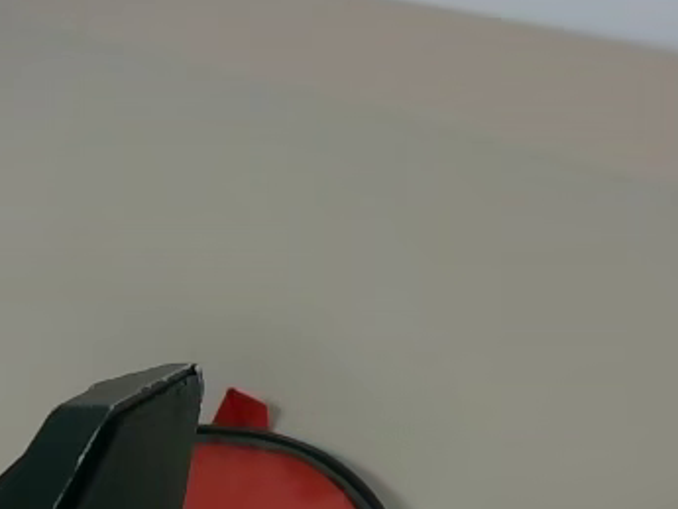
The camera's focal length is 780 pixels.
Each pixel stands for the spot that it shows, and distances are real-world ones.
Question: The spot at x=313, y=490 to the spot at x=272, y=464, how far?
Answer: ~1.9 centimeters

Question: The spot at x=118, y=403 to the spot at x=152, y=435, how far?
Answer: ~0.7 centimeters

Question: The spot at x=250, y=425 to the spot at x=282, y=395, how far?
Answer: ~2.8 centimeters

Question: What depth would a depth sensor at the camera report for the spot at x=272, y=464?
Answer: ~27.1 centimeters

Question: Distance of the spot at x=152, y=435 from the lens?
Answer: ~8.4 centimeters

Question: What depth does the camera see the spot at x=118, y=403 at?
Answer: ~7.8 centimeters

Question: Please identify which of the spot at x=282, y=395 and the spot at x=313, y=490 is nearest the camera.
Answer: the spot at x=313, y=490

